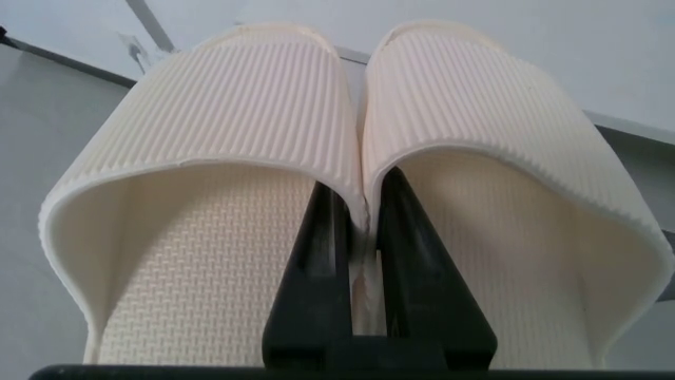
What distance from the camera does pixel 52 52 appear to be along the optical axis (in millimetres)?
1058

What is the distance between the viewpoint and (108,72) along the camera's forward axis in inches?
40.09

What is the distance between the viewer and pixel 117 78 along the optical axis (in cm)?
103.3
